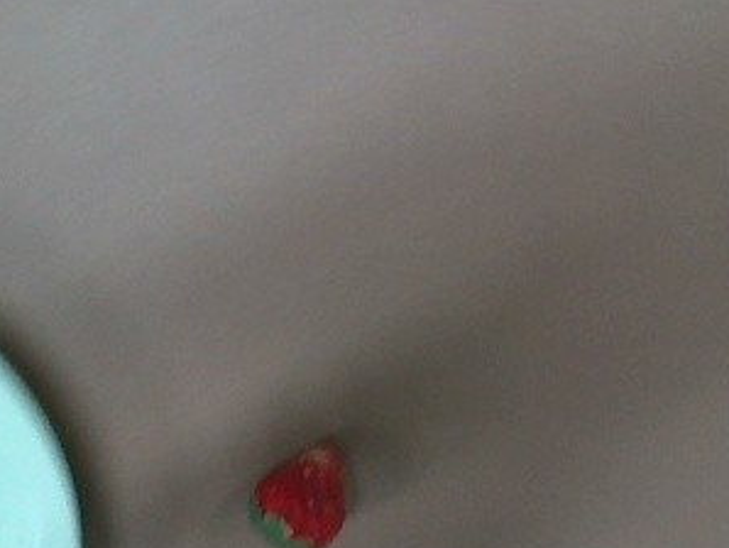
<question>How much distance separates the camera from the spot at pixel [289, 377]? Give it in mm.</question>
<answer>315 mm</answer>
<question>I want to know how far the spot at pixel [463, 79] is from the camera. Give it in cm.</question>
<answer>30 cm</answer>
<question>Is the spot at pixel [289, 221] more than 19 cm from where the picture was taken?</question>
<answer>yes</answer>
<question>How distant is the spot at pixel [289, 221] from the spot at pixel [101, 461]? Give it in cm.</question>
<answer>10 cm</answer>
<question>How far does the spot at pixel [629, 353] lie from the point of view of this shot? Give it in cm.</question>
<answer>32 cm</answer>
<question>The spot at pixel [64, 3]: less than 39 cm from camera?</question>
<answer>yes</answer>
